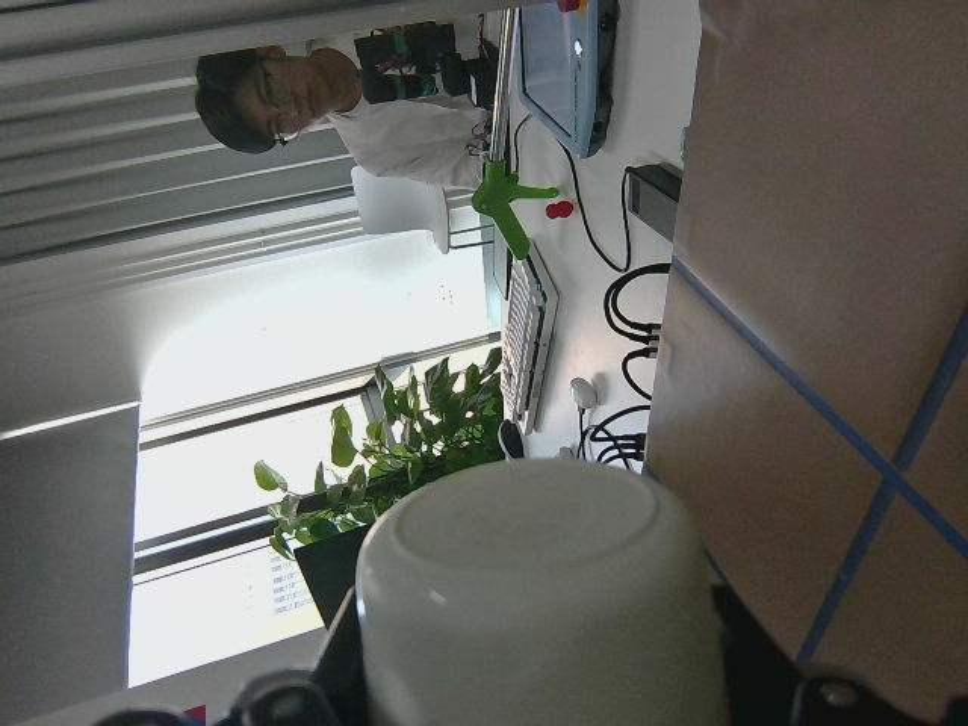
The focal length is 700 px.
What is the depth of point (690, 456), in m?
0.613
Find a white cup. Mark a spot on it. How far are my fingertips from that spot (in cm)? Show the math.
Where the fingertips would meet: at (538, 616), depth ≈ 16.0 cm
White cup: at (537, 604), depth ≈ 9.7 cm
Ahead = object depth - fingertip depth = 9.7 - 16.0 = -6.3 cm
Right of the fingertips ≈ -0.5 cm
Down from the fingertips ≈ -2.4 cm
Straight-line distance = sqrt(ahead^2 + right^2 + down^2) = sqrt((-6.3)^2 + (-0.5)^2 + (-2.4)^2) = 6.8 cm
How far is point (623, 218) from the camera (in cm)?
78.0
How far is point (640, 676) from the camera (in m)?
0.100
